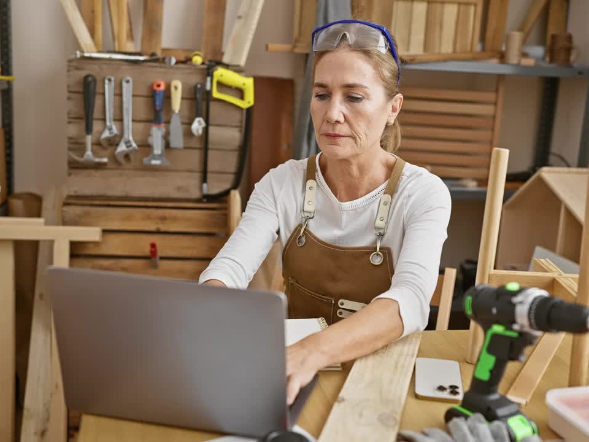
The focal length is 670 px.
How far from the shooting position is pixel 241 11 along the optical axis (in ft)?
9.06

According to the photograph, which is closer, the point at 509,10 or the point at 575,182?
the point at 575,182

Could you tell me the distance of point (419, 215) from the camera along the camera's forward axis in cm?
156

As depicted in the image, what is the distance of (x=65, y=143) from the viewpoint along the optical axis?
119 inches

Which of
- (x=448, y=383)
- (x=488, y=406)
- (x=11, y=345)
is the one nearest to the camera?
(x=488, y=406)

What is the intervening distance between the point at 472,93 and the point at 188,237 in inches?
56.5

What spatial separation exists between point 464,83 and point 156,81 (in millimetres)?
1508

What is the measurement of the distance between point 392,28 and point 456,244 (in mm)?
1132

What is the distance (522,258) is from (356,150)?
159 centimetres

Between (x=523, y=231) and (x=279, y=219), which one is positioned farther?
(x=523, y=231)

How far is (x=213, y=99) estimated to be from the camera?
2606mm

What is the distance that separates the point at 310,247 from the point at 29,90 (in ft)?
6.09

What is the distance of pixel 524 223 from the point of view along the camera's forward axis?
9.55ft

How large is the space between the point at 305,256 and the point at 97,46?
1.55m

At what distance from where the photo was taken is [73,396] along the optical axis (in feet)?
3.12

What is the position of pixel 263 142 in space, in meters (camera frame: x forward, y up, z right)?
(3.04, 0.35, -0.14)

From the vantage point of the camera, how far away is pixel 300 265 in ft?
5.69

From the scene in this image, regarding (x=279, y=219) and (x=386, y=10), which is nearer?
(x=279, y=219)

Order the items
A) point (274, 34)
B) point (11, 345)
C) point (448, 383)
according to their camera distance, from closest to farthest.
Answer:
point (448, 383)
point (11, 345)
point (274, 34)

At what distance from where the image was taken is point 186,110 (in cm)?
261

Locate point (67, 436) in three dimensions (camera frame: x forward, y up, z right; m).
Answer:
(2.47, -0.79, -0.83)

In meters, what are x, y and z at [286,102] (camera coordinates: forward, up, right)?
(3.06, 0.54, -0.03)

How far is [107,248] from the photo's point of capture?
2.59 m
